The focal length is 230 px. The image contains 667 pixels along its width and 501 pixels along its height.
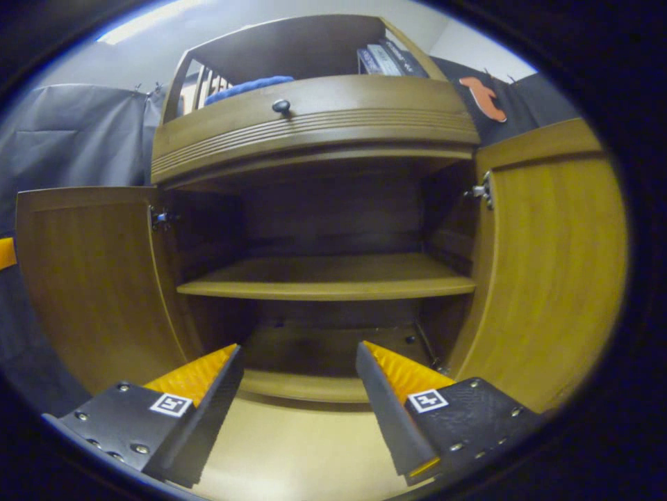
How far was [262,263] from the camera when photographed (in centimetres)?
48.1

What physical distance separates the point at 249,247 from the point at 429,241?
484mm

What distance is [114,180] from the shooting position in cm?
46.3

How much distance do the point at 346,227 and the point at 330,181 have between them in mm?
143

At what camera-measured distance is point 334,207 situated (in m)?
0.569

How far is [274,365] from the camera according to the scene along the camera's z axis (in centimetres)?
44.7

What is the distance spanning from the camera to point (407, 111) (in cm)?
23.6

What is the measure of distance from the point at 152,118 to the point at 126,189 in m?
0.757

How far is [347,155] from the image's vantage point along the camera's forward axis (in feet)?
0.873

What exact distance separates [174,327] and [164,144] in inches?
15.27

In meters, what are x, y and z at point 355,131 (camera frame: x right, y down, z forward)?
(0.034, -0.169, 0.245)

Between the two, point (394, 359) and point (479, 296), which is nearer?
point (394, 359)

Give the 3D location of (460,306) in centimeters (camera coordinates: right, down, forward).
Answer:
(22.5, 10.6, 33.1)

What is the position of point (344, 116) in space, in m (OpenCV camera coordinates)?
(0.023, -0.199, 0.244)

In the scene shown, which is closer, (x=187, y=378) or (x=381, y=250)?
(x=187, y=378)

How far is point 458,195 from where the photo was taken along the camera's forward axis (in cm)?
33.0

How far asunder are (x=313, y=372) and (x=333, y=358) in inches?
2.84

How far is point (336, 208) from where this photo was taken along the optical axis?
0.569 metres

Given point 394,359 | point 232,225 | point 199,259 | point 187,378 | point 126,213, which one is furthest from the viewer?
point 232,225

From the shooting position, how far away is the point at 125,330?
20.3 centimetres

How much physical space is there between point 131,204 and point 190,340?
1.049 feet

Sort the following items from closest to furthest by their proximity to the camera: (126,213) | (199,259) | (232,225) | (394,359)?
(394,359), (126,213), (199,259), (232,225)
